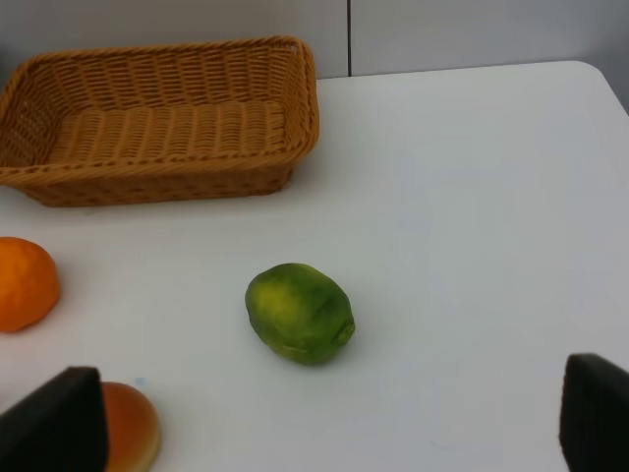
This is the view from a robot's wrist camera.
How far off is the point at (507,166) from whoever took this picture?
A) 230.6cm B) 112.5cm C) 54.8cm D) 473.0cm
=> C
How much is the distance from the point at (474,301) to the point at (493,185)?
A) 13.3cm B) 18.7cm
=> A
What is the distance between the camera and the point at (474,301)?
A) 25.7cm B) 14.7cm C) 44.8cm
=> C
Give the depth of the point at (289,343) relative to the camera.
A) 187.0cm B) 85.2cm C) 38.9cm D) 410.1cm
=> C
